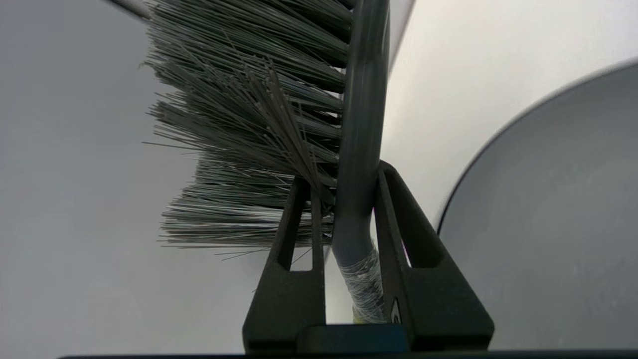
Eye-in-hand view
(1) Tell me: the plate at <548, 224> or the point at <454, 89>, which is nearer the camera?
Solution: plate at <548, 224>
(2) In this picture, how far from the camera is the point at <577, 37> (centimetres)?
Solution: 20.2
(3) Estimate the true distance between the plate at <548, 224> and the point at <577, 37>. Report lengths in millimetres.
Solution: 123
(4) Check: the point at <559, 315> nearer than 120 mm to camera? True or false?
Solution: False.
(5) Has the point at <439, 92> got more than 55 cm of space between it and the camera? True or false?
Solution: False.
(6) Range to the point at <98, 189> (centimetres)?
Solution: 29.0
